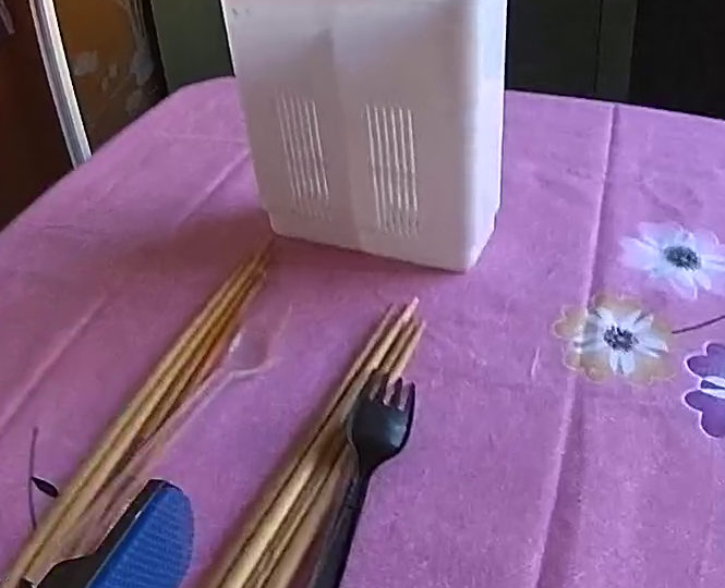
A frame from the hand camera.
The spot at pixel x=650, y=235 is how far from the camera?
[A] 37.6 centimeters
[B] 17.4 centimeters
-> [A]
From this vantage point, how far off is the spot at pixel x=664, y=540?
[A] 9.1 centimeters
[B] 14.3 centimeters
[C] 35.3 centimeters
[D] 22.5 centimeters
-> [D]
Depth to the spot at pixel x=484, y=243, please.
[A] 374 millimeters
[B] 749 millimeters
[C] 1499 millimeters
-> [A]
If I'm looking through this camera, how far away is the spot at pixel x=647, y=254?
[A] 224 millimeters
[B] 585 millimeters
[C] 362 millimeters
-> [C]
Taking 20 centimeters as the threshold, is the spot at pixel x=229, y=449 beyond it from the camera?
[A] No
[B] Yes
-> [B]
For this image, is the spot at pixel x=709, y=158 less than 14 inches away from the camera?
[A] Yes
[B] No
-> [B]
